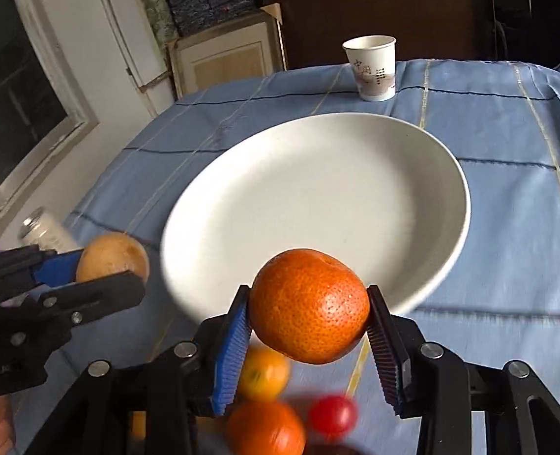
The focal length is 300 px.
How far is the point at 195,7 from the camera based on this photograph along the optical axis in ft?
4.06

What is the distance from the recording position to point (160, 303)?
0.26m

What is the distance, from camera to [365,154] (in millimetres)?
293

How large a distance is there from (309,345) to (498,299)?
0.499 feet

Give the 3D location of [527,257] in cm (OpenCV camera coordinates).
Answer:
(18.3, 2.5, 17.0)

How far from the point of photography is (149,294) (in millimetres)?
271

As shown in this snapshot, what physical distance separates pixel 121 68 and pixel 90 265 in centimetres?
150.8

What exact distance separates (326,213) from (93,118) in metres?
1.40

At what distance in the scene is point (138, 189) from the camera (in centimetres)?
42.2

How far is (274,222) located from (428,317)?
15.7cm

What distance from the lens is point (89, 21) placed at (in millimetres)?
959

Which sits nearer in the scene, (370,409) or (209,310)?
(370,409)

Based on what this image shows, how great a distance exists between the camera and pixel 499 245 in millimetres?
187

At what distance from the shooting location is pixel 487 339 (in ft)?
0.49

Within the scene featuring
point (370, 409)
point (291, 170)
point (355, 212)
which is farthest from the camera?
point (291, 170)

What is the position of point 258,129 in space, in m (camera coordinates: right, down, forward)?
(-0.032, -0.142, 0.424)

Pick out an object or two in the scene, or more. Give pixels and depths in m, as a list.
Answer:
- orange mandarin (309, 305): 0.097 m
- blue tablecloth (554, 226): 0.172 m
- bare white round plate (308, 195): 0.286 m

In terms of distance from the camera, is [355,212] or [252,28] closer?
[355,212]
